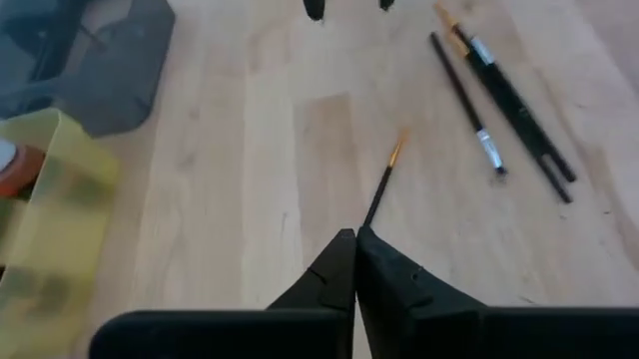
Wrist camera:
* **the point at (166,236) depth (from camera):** 10.2 inches
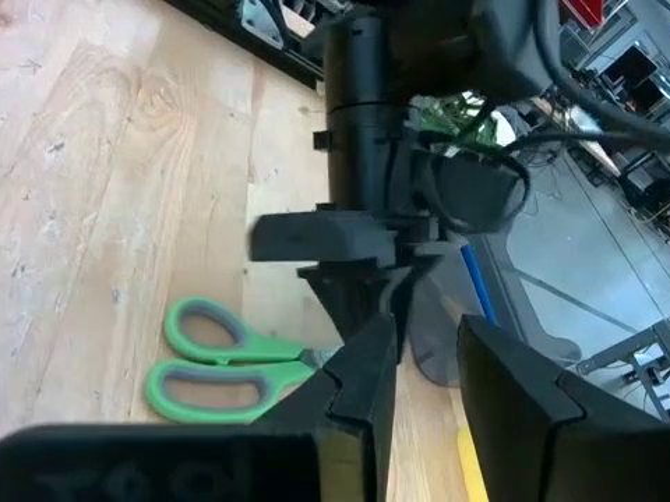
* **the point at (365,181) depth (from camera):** 9.7 inches
